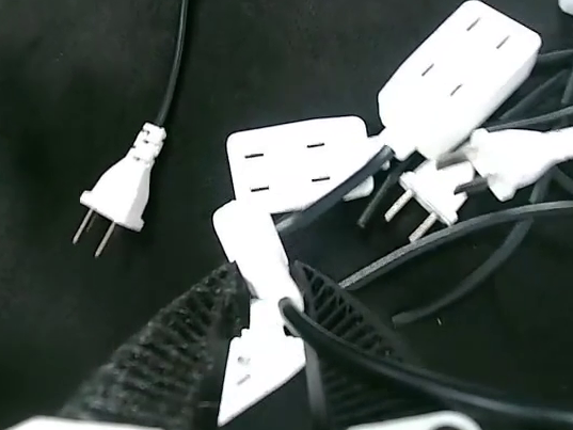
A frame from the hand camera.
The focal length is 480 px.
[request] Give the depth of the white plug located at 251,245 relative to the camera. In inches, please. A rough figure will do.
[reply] 5 in
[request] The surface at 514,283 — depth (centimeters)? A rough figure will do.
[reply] 18 cm
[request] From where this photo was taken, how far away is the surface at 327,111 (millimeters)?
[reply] 178 mm
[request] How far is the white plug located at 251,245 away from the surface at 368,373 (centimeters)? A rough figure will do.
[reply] 5 cm
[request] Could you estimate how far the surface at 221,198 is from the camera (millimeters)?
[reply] 183 mm
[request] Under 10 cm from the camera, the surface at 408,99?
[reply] No
